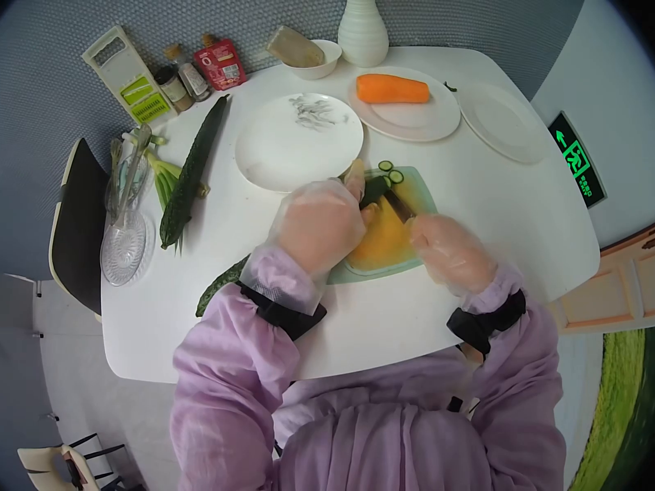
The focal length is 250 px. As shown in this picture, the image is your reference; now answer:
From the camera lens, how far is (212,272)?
346 millimetres

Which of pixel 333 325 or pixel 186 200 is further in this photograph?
pixel 186 200

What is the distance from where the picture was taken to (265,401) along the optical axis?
271 mm

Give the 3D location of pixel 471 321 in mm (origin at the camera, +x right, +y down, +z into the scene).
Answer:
(162, 83, 240)

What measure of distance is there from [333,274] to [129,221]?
0.408m

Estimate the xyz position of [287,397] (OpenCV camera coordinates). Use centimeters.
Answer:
(-7.1, 28.8, 41.2)

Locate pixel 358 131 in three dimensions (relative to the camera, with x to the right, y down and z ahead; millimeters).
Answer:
(49, -171, 353)

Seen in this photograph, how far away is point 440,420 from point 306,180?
14.29 inches

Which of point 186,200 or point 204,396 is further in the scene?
point 186,200

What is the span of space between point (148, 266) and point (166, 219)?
0.372 feet

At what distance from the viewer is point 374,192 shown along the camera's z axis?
0.310 meters

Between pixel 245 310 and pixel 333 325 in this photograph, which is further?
pixel 333 325

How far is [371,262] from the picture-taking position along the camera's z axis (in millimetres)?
313

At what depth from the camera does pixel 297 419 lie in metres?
0.380

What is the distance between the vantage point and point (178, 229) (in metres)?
0.321

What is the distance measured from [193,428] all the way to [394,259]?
0.306 m

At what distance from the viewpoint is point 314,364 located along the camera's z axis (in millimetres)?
284

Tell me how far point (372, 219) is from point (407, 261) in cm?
6.9

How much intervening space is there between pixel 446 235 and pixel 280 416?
1.369ft

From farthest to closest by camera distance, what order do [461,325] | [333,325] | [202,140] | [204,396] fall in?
[202,140] > [333,325] > [461,325] > [204,396]

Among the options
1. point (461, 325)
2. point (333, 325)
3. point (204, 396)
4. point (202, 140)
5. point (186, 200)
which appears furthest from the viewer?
point (202, 140)

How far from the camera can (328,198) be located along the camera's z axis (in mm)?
270

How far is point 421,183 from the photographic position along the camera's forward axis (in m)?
0.338
